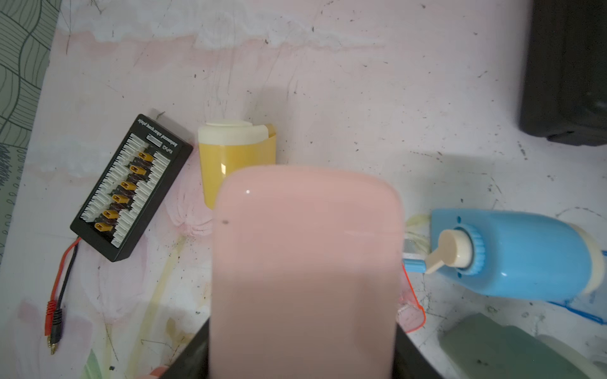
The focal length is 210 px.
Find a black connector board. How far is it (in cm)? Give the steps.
Pixel: (123, 201)
Edge pixels: (95, 248), (167, 130)
Size in the image = √((167 − 95)² + (248 − 130)²) = 138 px
Physical size ≈ 14.2 cm
Depth = focal length × physical size / size in the image = 210 × 14.2 / 138 = 21.6 cm
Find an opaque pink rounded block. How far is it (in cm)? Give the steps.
Pixel: (308, 228)
Edge pixels: (212, 271), (399, 277)
Size in the image = √((399 − 212)² + (277 − 271)²) = 187 px
Physical size ≈ 4.8 cm
Depth = focal length × physical size / size in the image = 210 × 4.8 / 187 = 5.4 cm
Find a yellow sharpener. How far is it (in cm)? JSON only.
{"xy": [237, 145], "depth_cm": 15.0}
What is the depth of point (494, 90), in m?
0.23
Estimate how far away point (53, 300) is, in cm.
24.3
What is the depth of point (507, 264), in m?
0.13
